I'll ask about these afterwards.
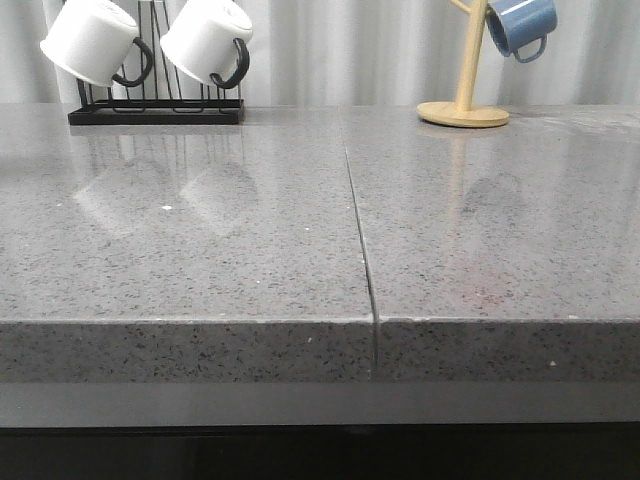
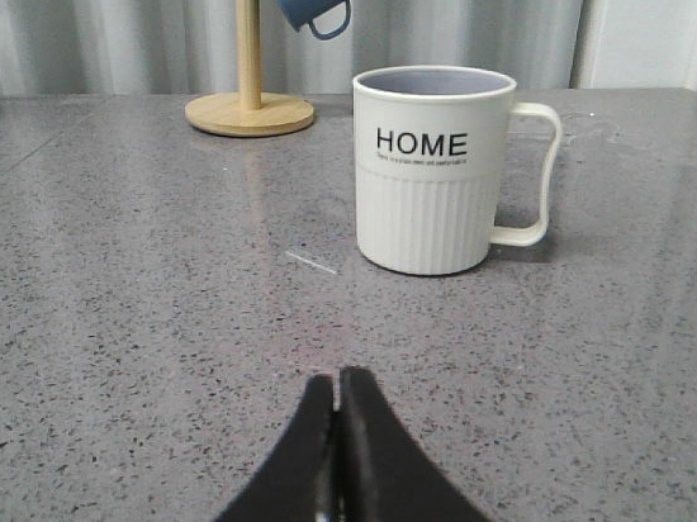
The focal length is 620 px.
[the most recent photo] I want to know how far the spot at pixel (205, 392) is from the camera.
about 9.7 inches
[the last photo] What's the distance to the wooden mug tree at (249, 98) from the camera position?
about 23.7 inches
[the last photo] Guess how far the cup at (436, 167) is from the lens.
about 12.0 inches
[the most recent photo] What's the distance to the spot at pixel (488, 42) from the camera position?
about 29.9 inches
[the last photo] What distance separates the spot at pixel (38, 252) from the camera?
about 13.9 inches
